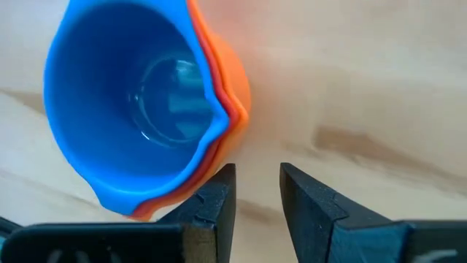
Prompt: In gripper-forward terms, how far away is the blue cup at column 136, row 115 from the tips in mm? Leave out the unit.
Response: 49

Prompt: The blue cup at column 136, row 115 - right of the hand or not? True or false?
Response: false

